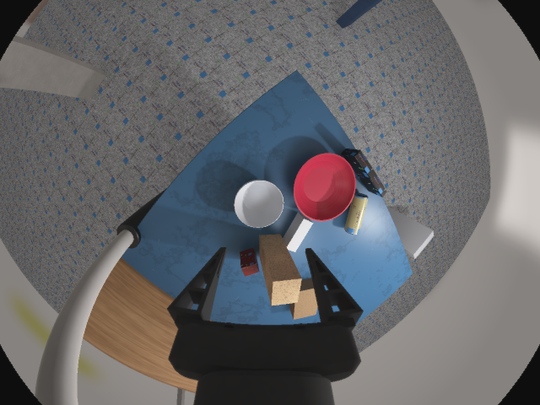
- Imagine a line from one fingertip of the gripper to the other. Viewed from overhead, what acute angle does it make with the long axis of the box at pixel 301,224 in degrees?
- roughly 63°
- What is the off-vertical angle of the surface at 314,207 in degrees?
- roughly 49°
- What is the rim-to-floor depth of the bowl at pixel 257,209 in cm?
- roughly 5.9 centimeters
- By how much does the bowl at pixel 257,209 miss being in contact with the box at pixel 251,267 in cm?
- roughly 10.0 centimeters
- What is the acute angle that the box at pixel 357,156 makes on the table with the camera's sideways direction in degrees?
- roughly 44°
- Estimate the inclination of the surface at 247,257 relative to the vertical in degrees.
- roughly 0°
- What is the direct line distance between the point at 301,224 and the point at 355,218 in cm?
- roughly 18.9 centimeters
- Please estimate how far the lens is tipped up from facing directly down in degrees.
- roughly 21°
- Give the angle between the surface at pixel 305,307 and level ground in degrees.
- roughly 0°
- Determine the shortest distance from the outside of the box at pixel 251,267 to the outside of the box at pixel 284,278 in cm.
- roughly 1.0 centimeters
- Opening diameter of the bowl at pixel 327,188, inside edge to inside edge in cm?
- roughly 19.0 centimeters
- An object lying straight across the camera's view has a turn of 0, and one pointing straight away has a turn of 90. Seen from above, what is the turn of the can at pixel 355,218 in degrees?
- roughly 83°
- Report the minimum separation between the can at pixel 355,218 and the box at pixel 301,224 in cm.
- roughly 14.1 centimeters
